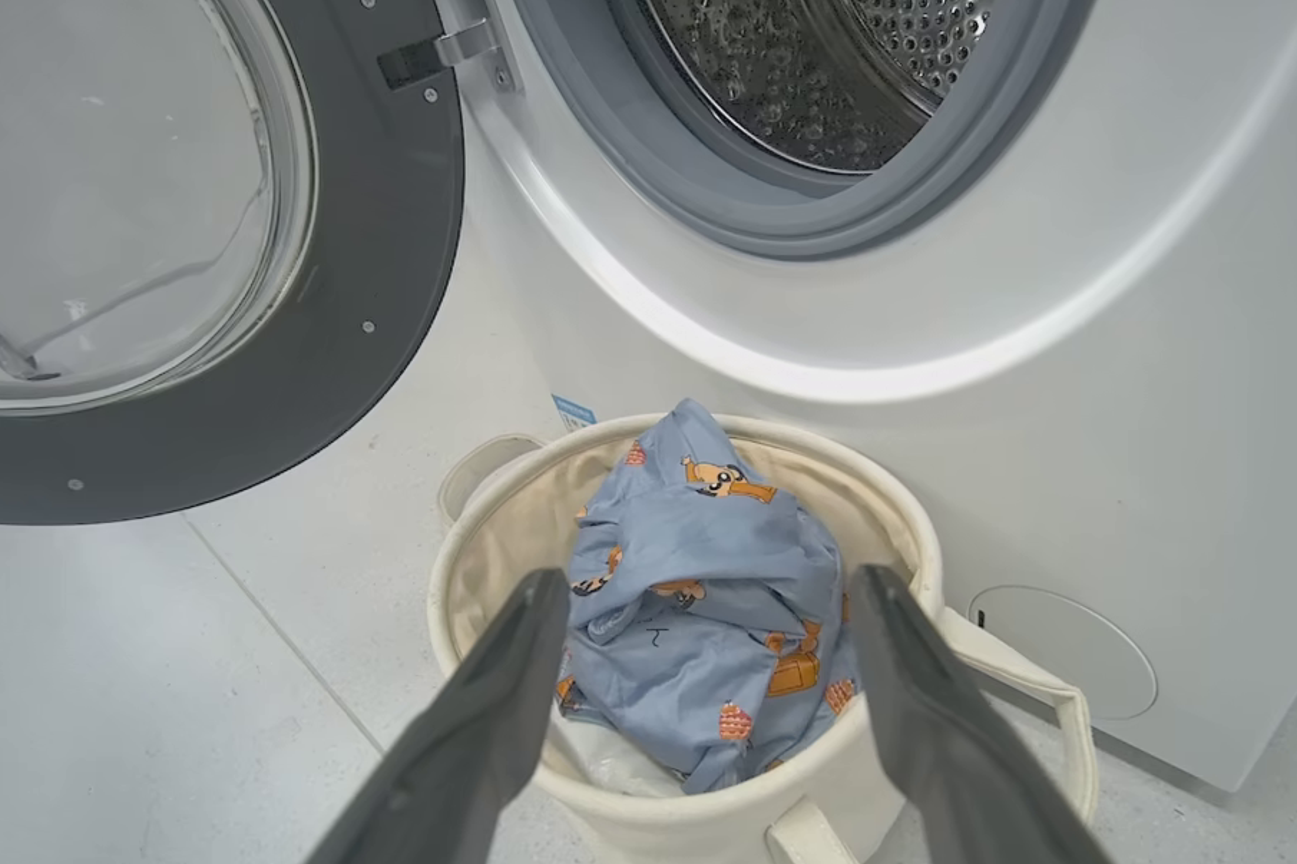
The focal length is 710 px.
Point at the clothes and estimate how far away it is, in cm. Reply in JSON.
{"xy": [701, 601], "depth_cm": 38.2}
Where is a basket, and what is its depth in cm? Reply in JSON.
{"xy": [714, 858], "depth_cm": 29.4}
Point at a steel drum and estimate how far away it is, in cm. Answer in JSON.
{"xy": [841, 56], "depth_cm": 62.3}
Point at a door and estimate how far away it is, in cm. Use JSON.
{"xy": [85, 214], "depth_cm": 36.9}
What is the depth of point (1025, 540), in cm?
39.0
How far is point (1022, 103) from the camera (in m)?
0.27
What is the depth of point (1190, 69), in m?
0.23
